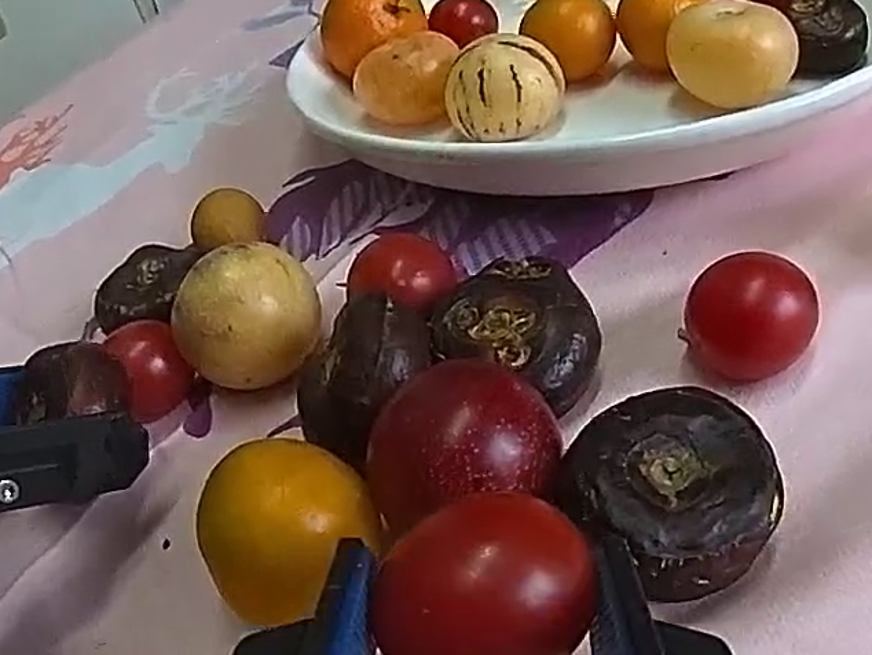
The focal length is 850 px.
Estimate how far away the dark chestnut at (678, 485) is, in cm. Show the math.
Physical span ≈ 3.9 cm
Edges: (604, 411), (754, 561)
Span in pixels = √((754 − 604)² + (561 − 411)²) = 212 px
Distance from the camera = focal length × physical span ÷ span in pixels = 850 × 3.9 ÷ 212 = 15.6 cm
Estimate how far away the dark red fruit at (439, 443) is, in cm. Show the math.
Physical span ≈ 3.6 cm
Edges: (364, 467), (549, 409)
Span in pixels = √((549 − 364)² + (467 − 409)²) = 194 px
Distance from the camera = focal length × physical span ÷ span in pixels = 850 × 3.6 ÷ 194 = 15.8 cm
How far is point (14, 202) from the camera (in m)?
0.374
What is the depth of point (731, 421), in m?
0.153
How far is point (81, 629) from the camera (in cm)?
17.5
